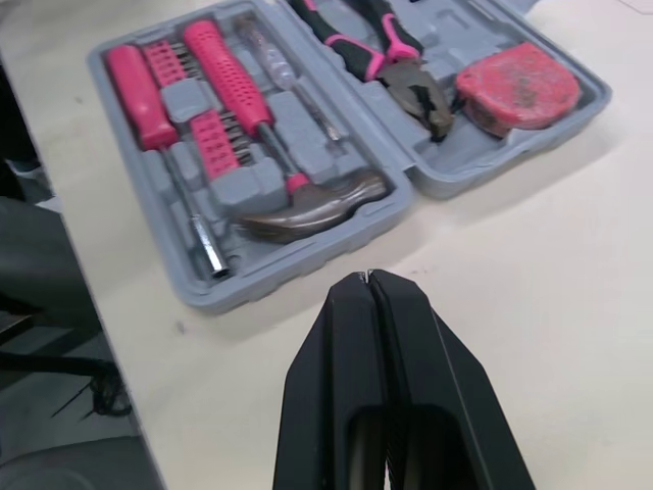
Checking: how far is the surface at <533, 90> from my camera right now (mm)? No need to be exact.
Around 215 mm.
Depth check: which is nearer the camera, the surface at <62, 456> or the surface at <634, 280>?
The surface at <634, 280>.
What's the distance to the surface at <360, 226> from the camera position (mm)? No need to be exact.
Around 186 mm.
